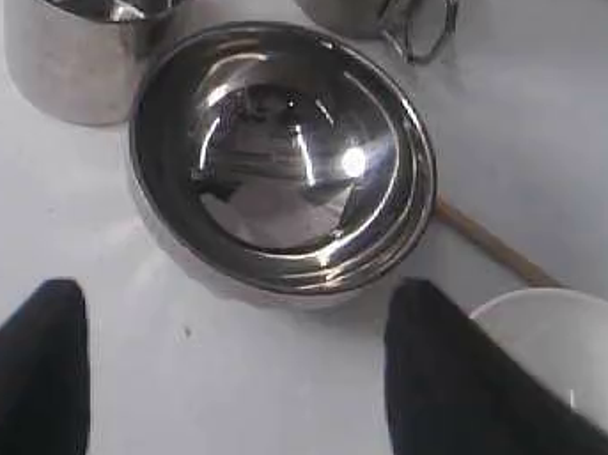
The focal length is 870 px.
Say the depth of the steel bowl at x=282, y=158.
Options: 126.9cm | 82.4cm | 53.5cm | 34.7cm

34.7cm

Say the depth of pixel x=316, y=211.
Options: 233.1cm | 123.0cm | 64.9cm | 34.3cm

34.3cm

Say the depth of pixel x=98, y=326.
Options: 112.8cm | 75.1cm | 33.3cm | 50.0cm

33.3cm

Say the depth of pixel x=80, y=236.
Options: 125.9cm | 240.3cm | 66.0cm | 34.6cm

34.6cm

Say the depth of pixel x=387, y=195.
Options: 71.5cm | 14.8cm | 156.9cm | 32.6cm

32.6cm

Say the depth of pixel x=479, y=227.
Options: 40.4cm | 19.7cm

40.4cm

So how far away from us is pixel x=474, y=300 in this picture?
Options: 9.3cm | 19.0cm | 38.8cm

38.8cm

The steel bowl at x=282, y=158 from pixel x=185, y=209, distance?
Options: 5.2cm | 0.6cm | 1.2cm | 2.5cm

5.2cm

